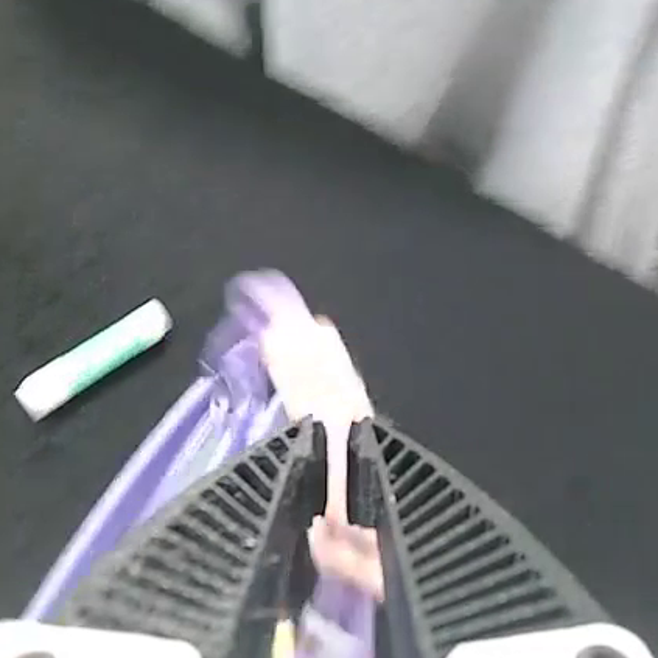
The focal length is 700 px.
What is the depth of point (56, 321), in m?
0.430
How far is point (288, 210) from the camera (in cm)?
49.6
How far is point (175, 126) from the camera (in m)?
0.524
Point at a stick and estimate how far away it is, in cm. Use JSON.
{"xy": [95, 361], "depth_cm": 40.7}
